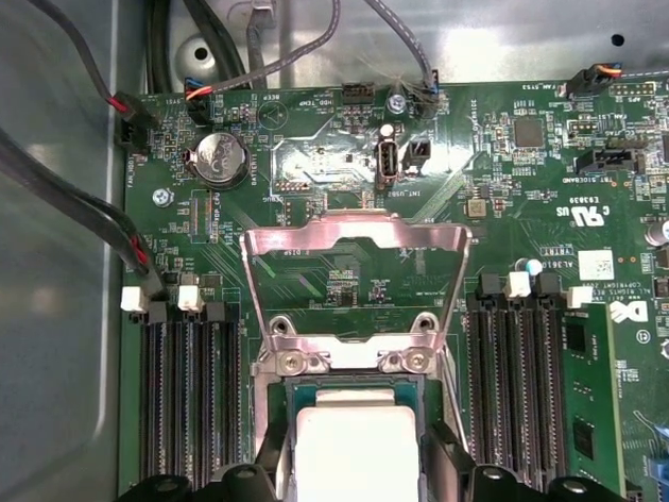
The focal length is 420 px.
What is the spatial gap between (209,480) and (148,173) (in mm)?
120

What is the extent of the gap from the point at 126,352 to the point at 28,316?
46 mm

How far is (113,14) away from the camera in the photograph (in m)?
0.168

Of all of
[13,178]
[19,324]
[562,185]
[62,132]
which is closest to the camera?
[13,178]

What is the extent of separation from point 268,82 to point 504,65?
105 millimetres

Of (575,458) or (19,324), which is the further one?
(575,458)

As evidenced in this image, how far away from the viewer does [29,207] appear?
0.121 m

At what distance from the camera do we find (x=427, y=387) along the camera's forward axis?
15.4cm

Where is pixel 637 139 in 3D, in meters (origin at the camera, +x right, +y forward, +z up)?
(0.118, 0.163, 0.043)

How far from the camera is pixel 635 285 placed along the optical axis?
160mm

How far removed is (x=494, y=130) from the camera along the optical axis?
0.168 m

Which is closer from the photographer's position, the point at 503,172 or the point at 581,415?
the point at 581,415

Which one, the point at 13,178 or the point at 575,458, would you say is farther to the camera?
the point at 575,458

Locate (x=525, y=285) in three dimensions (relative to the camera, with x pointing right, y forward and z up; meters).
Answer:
(0.065, 0.142, -0.012)

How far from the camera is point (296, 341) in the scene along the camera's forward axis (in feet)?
0.514

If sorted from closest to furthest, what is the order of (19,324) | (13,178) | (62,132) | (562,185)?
(13,178) → (19,324) → (62,132) → (562,185)

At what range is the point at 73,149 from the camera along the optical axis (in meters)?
0.143

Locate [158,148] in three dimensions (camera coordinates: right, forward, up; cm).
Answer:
(-7.1, 17.0, 4.2)

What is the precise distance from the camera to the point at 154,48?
18.9 centimetres

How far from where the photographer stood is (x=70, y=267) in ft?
0.455

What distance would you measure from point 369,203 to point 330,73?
0.208ft

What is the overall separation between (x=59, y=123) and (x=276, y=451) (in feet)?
0.411

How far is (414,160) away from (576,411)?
0.352 ft
